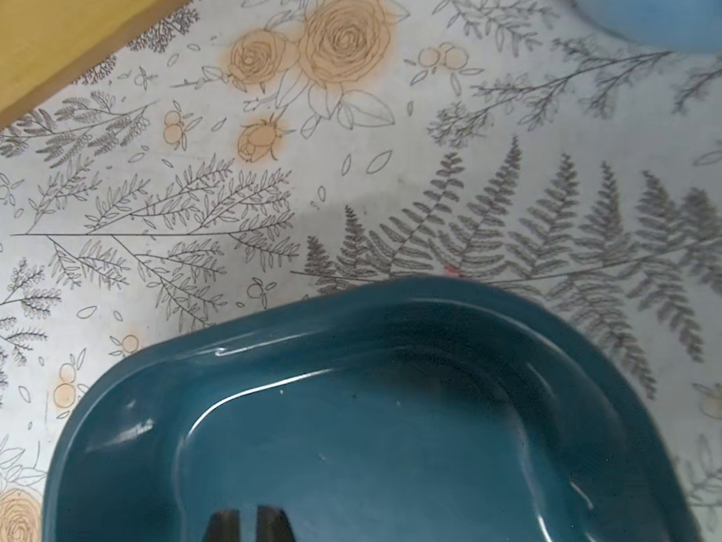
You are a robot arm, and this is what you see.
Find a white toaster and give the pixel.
No white toaster in view, so I can't say.
In this picture, how far from the camera is the spot at pixel (354, 35) (centimetres)? Roughly is fine.
It's roughly 21 cm from the lens.
the spot at pixel (119, 122) further from lens than the spot at pixel (80, 519)
True or false?
True.
Where in the image do you see the flowered mat, and how far from the camera (in centimetres)?
(94, 217), 21 cm
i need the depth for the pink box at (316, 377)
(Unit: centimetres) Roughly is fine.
I can't spot any pink box.
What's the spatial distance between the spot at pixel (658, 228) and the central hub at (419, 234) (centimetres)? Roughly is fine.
I don't see any central hub in this image.
